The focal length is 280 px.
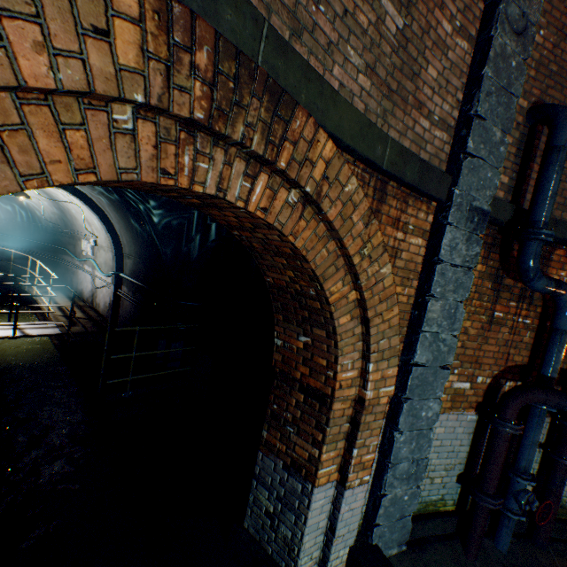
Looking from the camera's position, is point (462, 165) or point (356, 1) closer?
point (356, 1)

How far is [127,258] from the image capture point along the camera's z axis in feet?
26.8

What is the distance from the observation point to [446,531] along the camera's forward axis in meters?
3.92

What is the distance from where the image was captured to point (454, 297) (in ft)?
10.5

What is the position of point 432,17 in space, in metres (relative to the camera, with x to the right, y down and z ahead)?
(1.38, -2.46, 2.62)

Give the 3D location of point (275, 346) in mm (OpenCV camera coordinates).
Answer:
(-89, 745, 3336)

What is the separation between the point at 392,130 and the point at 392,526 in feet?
14.3

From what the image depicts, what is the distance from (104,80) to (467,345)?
4350 millimetres

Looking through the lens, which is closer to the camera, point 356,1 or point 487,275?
point 356,1

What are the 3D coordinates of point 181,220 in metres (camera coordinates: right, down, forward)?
(-2.16, -1.34, 5.98)

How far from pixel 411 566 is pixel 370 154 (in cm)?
470

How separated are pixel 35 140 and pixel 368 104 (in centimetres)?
229

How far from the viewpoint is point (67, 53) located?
90 centimetres

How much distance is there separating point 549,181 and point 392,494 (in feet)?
13.0

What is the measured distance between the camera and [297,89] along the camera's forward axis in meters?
1.71

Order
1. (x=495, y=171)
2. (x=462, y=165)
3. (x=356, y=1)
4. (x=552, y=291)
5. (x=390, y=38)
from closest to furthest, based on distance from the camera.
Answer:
1. (x=356, y=1)
2. (x=390, y=38)
3. (x=462, y=165)
4. (x=495, y=171)
5. (x=552, y=291)

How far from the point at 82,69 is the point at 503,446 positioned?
5.13 metres

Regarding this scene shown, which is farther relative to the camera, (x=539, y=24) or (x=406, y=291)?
(x=539, y=24)

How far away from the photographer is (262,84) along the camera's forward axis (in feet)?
4.91

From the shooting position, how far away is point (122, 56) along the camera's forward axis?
1020 mm

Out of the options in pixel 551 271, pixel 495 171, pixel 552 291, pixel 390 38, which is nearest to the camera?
pixel 390 38

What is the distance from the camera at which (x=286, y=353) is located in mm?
3232

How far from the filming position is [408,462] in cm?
332
